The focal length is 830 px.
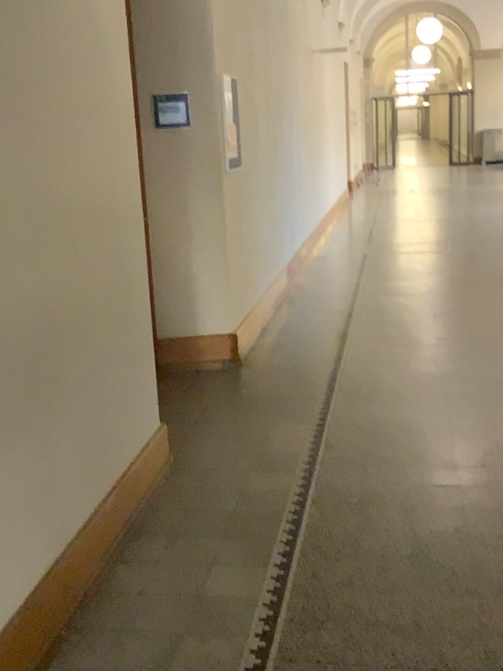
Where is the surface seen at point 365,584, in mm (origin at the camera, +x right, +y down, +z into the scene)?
(379, 823, 2809)

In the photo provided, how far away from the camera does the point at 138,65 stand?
489 centimetres

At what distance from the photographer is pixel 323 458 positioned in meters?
3.83

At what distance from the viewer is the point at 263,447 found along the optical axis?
402 centimetres

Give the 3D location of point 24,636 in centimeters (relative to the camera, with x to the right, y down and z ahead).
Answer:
(-64, 84, 238)

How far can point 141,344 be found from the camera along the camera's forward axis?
12.0ft

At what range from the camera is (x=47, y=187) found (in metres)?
2.59

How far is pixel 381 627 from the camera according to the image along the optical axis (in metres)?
2.57

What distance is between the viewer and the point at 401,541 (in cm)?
306

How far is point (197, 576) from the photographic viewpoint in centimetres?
291

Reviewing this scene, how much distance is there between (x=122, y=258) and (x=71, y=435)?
2.55ft

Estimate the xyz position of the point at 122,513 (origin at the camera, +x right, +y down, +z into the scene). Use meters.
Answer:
(-0.49, 0.68, 3.22)

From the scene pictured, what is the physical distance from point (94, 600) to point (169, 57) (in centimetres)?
328

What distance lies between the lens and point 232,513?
11.0 feet
